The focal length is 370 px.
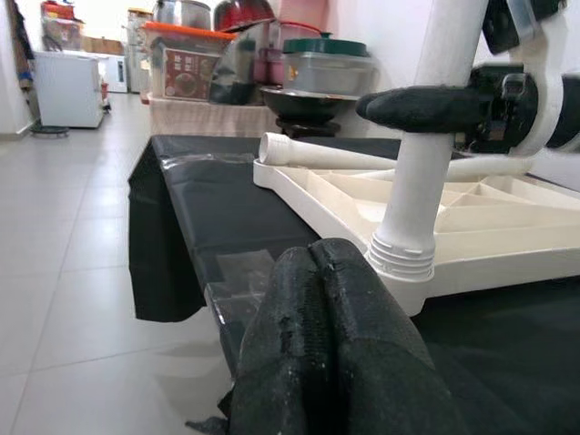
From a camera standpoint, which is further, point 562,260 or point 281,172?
point 281,172

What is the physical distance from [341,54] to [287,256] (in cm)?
133.0

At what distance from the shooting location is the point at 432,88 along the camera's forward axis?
19.7cm

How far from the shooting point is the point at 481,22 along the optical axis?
0.758 feet

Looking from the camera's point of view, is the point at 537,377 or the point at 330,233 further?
the point at 330,233

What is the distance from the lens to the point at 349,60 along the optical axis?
129.7 centimetres

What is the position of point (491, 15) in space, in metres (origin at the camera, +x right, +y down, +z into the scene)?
(0.131, -0.132, 0.240)

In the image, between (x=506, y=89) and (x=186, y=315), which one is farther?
(x=186, y=315)

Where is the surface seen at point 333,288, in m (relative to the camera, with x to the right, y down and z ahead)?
(0.009, 0.014, 0.074)

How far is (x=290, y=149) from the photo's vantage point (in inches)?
21.74

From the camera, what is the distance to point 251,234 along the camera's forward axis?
434 millimetres

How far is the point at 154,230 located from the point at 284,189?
0.53 meters

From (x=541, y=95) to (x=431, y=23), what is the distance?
91mm

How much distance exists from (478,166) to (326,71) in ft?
2.67

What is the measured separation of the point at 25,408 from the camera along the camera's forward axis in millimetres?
936

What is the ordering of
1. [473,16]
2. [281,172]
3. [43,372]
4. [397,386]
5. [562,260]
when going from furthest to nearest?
[43,372] > [281,172] > [562,260] > [473,16] > [397,386]

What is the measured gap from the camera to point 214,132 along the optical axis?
5.036 feet

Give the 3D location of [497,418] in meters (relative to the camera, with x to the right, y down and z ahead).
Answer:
(0.131, 0.127, 0.234)

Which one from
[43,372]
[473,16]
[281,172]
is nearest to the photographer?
[473,16]

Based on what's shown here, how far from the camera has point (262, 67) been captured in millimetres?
1620

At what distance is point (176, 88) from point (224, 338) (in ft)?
4.51

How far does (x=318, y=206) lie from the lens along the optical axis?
0.44m

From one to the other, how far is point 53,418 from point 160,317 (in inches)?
12.91
